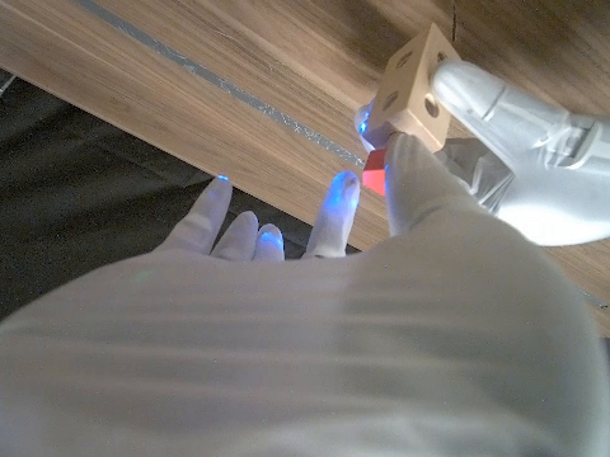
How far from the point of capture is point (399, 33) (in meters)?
0.27

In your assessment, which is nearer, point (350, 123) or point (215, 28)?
point (215, 28)

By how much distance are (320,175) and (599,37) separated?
318 millimetres

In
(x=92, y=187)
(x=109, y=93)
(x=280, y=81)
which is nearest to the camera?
(x=280, y=81)

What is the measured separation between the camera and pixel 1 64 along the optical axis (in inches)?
17.45

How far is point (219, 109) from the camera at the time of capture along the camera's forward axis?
408 millimetres

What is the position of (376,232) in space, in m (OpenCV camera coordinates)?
(0.148, 0.009, 0.610)

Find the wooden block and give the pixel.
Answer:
(416, 86)

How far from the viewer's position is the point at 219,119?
0.43m

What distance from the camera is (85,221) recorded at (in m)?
0.48

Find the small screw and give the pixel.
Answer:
(375,170)

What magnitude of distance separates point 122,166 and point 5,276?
0.810 ft

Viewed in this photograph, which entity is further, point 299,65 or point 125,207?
point 125,207

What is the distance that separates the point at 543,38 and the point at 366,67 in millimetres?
138

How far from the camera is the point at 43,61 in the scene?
414 millimetres

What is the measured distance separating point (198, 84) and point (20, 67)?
0.34 m

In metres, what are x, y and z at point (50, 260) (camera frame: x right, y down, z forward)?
(-0.435, 0.051, 0.449)

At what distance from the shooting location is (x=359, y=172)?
0.45 m

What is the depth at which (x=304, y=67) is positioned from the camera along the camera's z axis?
318 mm
